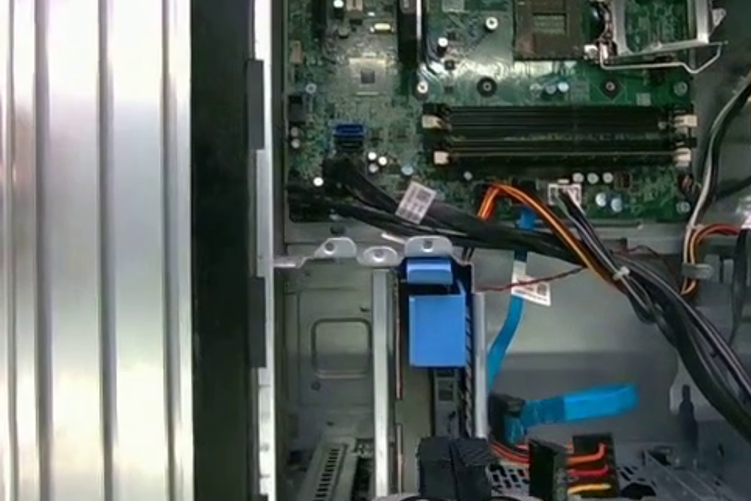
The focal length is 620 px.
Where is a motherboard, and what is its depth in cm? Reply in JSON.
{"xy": [468, 50], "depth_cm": 37.0}
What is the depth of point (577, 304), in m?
0.387
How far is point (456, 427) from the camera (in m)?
0.231
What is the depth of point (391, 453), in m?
0.230
